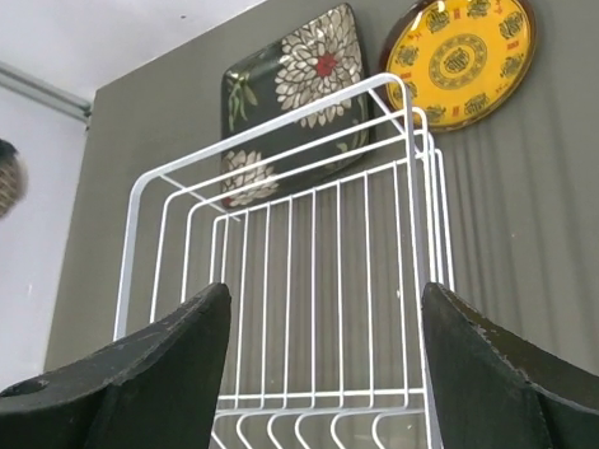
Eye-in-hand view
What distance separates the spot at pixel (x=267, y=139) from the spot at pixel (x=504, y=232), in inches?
11.5 inches
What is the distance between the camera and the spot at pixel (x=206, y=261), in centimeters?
59.0 centimeters
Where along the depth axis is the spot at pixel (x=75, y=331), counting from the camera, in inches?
28.7 inches
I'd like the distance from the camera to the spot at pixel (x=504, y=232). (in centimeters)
37.9 centimeters
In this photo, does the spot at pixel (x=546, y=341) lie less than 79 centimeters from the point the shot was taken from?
Yes
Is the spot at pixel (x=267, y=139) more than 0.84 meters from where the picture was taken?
No
